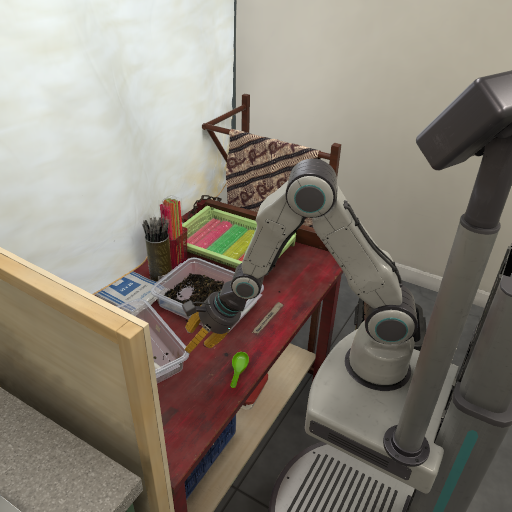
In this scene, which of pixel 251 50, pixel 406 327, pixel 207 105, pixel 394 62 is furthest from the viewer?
pixel 251 50

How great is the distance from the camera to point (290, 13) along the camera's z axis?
97.46 inches

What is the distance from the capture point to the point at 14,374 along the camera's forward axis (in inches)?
47.54

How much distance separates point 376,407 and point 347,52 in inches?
75.71

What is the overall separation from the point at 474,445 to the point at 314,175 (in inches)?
23.54

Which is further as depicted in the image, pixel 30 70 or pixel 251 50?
pixel 251 50

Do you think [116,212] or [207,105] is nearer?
[116,212]

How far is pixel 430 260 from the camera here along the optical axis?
2745 mm

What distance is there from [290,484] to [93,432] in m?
0.754

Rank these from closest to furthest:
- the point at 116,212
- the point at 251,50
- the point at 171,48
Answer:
the point at 116,212
the point at 171,48
the point at 251,50

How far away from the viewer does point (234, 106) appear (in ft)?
7.536

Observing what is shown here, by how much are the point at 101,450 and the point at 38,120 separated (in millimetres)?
829

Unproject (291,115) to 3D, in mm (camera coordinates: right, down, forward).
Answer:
(199, -789, 2753)

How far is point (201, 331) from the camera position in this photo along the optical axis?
1.120m

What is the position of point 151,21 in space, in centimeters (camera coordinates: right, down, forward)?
(-34.6, -77.7, 162.4)

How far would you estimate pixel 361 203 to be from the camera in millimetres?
2795

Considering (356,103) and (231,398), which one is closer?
(231,398)

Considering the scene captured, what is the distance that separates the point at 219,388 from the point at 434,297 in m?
1.869

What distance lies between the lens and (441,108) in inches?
91.51

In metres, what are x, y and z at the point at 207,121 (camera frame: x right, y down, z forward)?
(-0.194, -0.539, 1.963)

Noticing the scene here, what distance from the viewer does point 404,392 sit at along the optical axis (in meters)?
1.084

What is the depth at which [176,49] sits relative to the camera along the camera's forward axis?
1739mm

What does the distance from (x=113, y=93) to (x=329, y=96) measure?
1.440m
